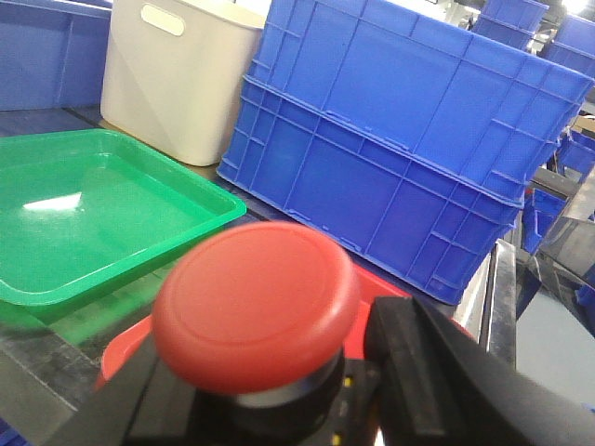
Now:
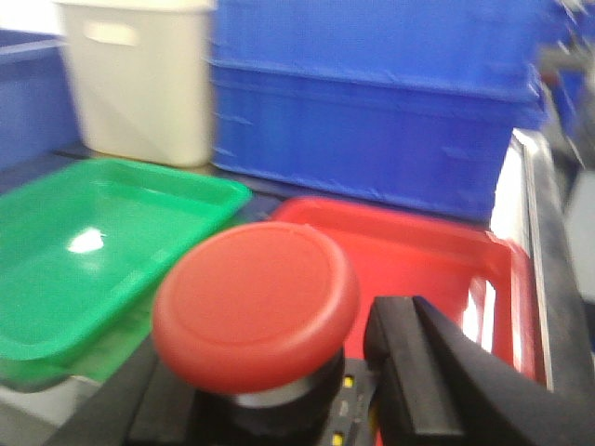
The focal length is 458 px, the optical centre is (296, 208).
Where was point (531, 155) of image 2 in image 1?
[498, 255]
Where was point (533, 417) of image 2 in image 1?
on the gripper
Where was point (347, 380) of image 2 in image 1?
moved
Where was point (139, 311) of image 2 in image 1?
[120, 291]
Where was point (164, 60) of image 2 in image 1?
[203, 62]
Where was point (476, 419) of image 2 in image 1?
on the gripper
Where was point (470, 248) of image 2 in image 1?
hidden
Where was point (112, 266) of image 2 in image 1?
[100, 238]
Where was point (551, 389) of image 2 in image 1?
out of view
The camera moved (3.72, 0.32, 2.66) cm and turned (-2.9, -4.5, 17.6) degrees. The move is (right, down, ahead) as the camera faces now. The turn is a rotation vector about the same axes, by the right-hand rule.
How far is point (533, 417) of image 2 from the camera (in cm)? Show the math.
Same point in image 1: it moves with the camera, so can't triangulate
Depth by eye ≈ 6.5 cm
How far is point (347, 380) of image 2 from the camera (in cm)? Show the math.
Same point in image 1: it moved, so can't triangulate
Depth by eye ≈ 9.8 cm
